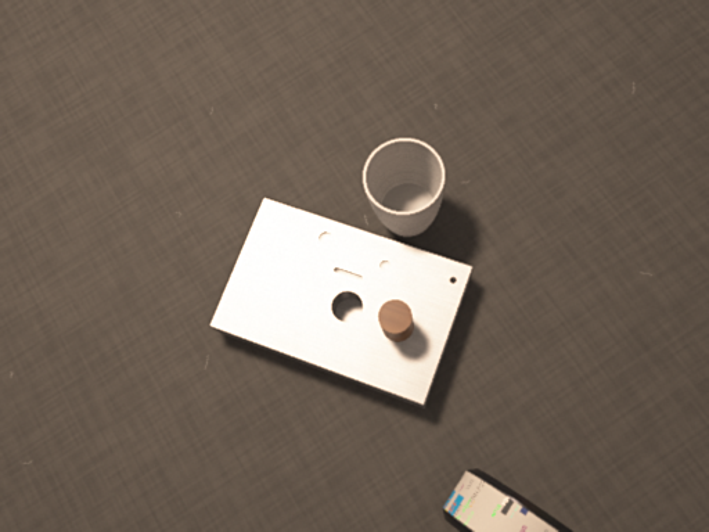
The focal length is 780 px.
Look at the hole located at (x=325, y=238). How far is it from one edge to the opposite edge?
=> 9 millimetres
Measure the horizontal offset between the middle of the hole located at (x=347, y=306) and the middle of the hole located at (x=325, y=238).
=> 50 millimetres
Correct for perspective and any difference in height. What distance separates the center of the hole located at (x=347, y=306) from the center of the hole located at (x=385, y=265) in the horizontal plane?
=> 37 millimetres
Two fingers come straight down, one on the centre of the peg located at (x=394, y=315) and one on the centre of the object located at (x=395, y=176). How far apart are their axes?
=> 88 millimetres
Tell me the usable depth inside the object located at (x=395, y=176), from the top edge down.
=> 60 millimetres
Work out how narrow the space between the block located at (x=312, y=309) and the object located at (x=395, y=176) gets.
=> 8 millimetres
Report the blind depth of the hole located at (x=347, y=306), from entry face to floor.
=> 23 millimetres
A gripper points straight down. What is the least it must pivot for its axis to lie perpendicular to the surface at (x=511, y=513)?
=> 16 deg
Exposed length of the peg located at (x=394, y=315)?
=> 31 millimetres
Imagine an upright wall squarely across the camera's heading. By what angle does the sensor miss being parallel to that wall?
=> 73 deg
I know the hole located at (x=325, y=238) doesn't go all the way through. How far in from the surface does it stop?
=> 3 millimetres
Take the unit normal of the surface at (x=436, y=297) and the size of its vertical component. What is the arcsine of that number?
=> 90 deg
